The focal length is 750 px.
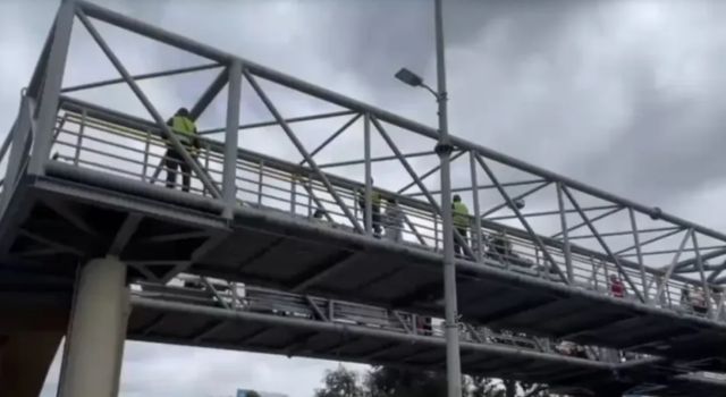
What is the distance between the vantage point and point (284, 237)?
14570 mm

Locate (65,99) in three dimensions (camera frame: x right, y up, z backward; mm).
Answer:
(-5240, 1747, -13125)

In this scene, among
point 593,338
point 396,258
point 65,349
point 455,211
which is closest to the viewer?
point 65,349

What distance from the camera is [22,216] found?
12406 mm

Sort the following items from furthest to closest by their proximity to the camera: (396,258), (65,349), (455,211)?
(455,211), (396,258), (65,349)

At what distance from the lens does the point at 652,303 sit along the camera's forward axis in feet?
70.6

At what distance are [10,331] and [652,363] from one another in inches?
892

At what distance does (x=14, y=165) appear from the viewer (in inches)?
563

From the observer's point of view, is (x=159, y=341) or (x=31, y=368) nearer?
(x=31, y=368)

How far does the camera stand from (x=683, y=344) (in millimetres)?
24922

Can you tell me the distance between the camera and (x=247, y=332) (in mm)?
22969

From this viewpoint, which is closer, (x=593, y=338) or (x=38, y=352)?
(x=38, y=352)

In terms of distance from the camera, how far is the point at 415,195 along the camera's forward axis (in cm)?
1867

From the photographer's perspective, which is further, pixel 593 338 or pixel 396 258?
pixel 593 338

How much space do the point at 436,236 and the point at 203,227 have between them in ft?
21.5

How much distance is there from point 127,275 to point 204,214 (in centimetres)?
301

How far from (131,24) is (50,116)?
9.35 ft

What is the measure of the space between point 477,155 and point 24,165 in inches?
422

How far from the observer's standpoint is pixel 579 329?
22.5m

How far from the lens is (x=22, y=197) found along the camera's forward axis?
38.9ft

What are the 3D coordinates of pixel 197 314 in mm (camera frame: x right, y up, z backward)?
(-4481, -3157, -20250)

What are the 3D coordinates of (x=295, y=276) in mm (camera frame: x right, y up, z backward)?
(-1521, -1751, -16812)

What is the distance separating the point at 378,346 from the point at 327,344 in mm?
1984
